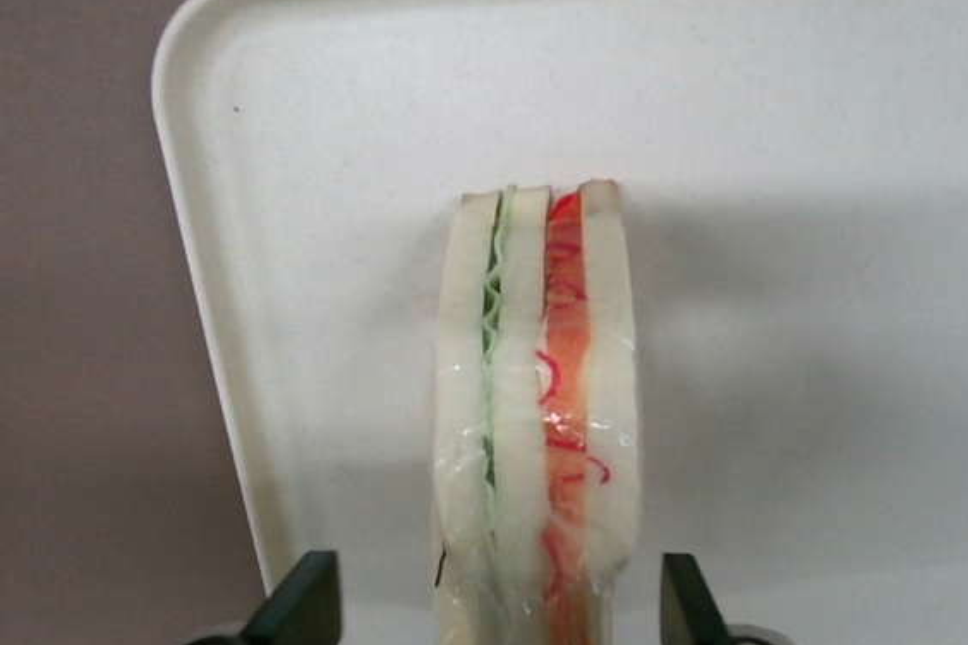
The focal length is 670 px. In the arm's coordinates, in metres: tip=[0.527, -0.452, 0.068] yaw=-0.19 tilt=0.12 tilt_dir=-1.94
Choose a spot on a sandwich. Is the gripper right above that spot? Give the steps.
Sandwich: at (534, 455)
Spot straight below the gripper: (504, 571)
Gap right in the picture ≈ 0.009 m
Gap up in the picture ≈ 0.036 m
Picture right, in the arm's axes = (cos(yaw), sin(yaw)) = (cos(-0.19), sin(-0.19)) = (0.982, -0.189)
Picture up, in the arm's axes = (-sin(yaw), cos(yaw)) = (0.189, 0.982)
Move = gap right × picture right + gap up × picture up = 0.009 × (0.982, -0.189) + 0.036 × (0.189, 0.982) = (0.016, 0.034) m
Goal = tip + move = (0.527, -0.452) + (0.016, 0.034) = (0.543, -0.418) m
Distance to move = √(0.016² + 0.034²) = 0.038 m
Lined up (within 0.02 m)? 0.038 ≥ 0.02, so no
